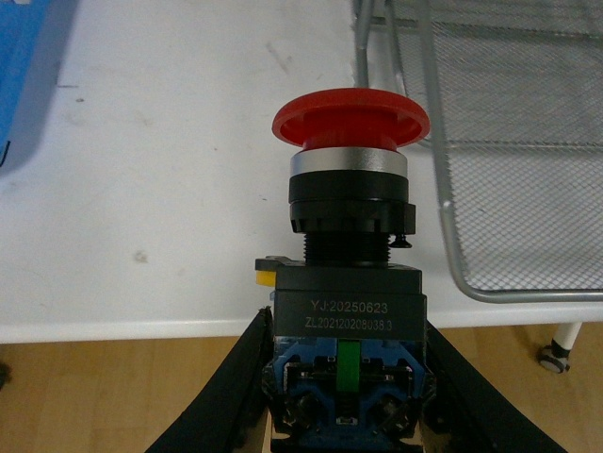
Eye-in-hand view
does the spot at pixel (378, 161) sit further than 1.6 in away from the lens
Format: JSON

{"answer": true}

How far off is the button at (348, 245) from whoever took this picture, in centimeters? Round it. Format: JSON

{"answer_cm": 8}

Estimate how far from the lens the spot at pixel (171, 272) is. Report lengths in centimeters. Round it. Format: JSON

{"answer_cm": 26}

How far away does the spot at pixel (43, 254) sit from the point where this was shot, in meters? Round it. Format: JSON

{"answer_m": 0.26}

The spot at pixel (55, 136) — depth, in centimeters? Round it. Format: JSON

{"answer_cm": 30}

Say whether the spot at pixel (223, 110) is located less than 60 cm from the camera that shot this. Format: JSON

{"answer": true}

